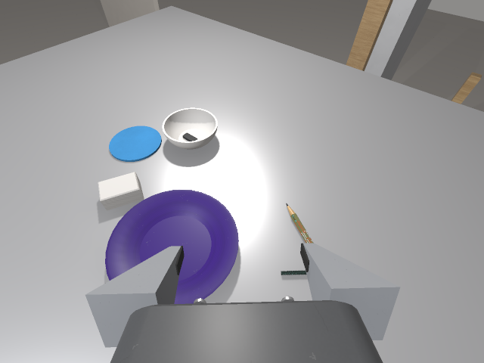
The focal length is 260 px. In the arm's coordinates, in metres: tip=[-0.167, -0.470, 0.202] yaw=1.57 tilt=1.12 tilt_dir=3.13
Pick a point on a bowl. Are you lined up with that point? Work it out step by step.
Bowl: at (190, 125)
Going straight down, the gripper lands at: (238, 312)
Gap right in the image ~ -0.081 m
Gap up in the image ~ 0.303 m
Image right, in the arm's axes = (cos(yaw), sin(yaw)) = (cos(1.57), sin(1.57)) = (0.001, 1.000)
Image up, in the arm's axes = (-sin(yaw), cos(yaw)) = (-1.000, 0.001)
Move = gap right * image right + gap up * image up = -0.081 * (0.001, 1.000) + 0.303 * (-1.000, 0.001) = (-0.303, -0.081) m
New position = tip + move = (-0.167, -0.470) + (-0.303, -0.081) = (-0.470, -0.551) m
Length of the move = sqrt((-0.303)**2 + (-0.081)**2) = 0.314 m
Lined up (within 0.02 m)? 0.314 >= 0.02, so no
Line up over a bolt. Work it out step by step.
Bolt: at (293, 272)
Going straight down, the gripper lands at: (238, 312)
Gap right in the image ~ 0.063 m
Gap up in the image ~ 0.040 m
Image right, in the arm's axes = (cos(yaw), sin(yaw)) = (cos(1.57), sin(1.57)) = (0.001, 1.000)
Image up, in the arm's axes = (-sin(yaw), cos(yaw)) = (-1.000, 0.001)
Move = gap right * image right + gap up * image up = 0.063 * (0.001, 1.000) + 0.040 * (-1.000, 0.001) = (-0.040, 0.063) m
New position = tip + move = (-0.167, -0.470) + (-0.040, 0.063) = (-0.207, -0.407) m
Length of the move = sqrt((-0.040)**2 + 0.063**2) = 0.075 m
Already lined up (within 0.02 m)? 0.075 >= 0.02, so no
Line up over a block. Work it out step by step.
Block: at (120, 190)
Going straight down, the gripper lands at: (238, 312)
Gap right in the image ~ -0.156 m
Gap up in the image ~ 0.145 m
Image right, in the arm's axes = (cos(yaw), sin(yaw)) = (cos(1.57), sin(1.57)) = (0.001, 1.000)
Image up, in the arm's axes = (-sin(yaw), cos(yaw)) = (-1.000, 0.001)
Move = gap right * image right + gap up * image up = -0.156 * (0.001, 1.000) + 0.145 * (-1.000, 0.001) = (-0.145, -0.156) m
New position = tip + move = (-0.167, -0.470) + (-0.145, -0.156) = (-0.312, -0.626) m
Length of the move = sqrt((-0.145)**2 + (-0.156)**2) = 0.213 m
Already lined up (within 0.02 m)? 0.213 >= 0.02, so no
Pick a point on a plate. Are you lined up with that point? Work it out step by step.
Plate: at (177, 228)
Going straight down, the gripper lands at: (238, 312)
Gap right in the image ~ -0.079 m
Gap up in the image ~ 0.101 m
Image right, in the arm's axes = (cos(yaw), sin(yaw)) = (cos(1.57), sin(1.57)) = (0.001, 1.000)
Image up, in the arm's axes = (-sin(yaw), cos(yaw)) = (-1.000, 0.001)
Move = gap right * image right + gap up * image up = -0.079 * (0.001, 1.000) + 0.101 * (-1.000, 0.001) = (-0.101, -0.079) m
New position = tip + move = (-0.167, -0.470) + (-0.101, -0.079) = (-0.268, -0.549) m
Length of the move = sqrt((-0.101)**2 + (-0.079)**2) = 0.128 m
Lined up (within 0.02 m)? 0.128 >= 0.02, so no
